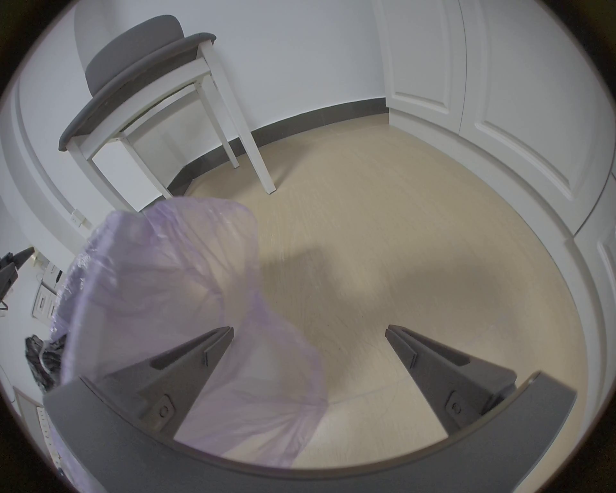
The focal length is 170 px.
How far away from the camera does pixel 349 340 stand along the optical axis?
20.9 cm

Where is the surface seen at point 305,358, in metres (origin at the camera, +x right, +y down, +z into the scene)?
(-0.002, 0.155, 0.206)

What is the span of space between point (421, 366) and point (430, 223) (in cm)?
30.8

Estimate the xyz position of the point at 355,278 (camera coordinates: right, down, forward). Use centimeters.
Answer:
(7.8, 5.1, 26.1)

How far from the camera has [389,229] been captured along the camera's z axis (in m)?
0.298

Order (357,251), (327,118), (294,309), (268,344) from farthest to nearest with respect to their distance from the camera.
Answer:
(327,118) → (357,251) → (294,309) → (268,344)

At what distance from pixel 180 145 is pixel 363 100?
973 millimetres

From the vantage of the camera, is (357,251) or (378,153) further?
(378,153)

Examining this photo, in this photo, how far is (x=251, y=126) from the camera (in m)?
0.690

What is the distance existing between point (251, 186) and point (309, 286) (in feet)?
1.363

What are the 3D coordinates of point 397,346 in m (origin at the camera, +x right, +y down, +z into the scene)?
(0.052, 0.058, 0.081)

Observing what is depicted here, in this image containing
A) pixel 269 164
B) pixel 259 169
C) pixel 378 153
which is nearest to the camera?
pixel 259 169

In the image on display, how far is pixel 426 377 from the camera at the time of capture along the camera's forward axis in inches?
2.10

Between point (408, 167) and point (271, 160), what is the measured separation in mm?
496

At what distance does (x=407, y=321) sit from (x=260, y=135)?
36.69 inches

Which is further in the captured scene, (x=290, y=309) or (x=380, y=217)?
(x=380, y=217)

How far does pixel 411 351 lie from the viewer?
6.7 centimetres

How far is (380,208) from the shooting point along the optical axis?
0.333 metres

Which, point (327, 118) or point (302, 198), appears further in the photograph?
point (327, 118)

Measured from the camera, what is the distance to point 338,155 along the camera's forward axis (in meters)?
0.510

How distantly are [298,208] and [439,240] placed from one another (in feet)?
1.011

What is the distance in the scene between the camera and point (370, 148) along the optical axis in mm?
501

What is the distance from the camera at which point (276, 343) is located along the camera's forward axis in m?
0.215
